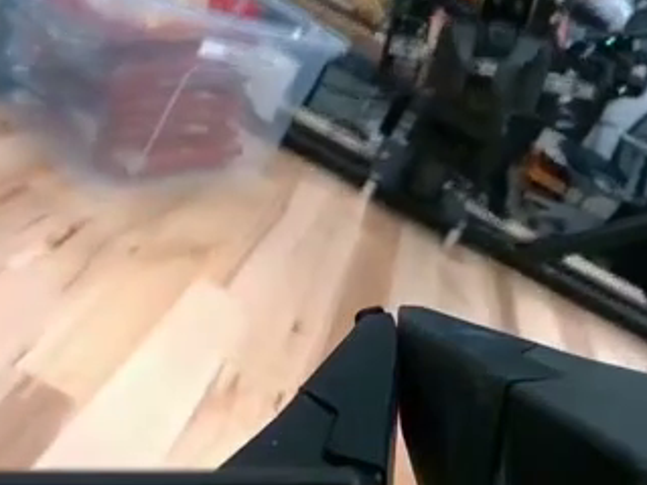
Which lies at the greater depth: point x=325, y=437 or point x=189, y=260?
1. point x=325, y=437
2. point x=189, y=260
2
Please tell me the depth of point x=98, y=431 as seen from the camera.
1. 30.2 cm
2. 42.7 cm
1
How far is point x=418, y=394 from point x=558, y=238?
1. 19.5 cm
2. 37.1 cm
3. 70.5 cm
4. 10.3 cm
3
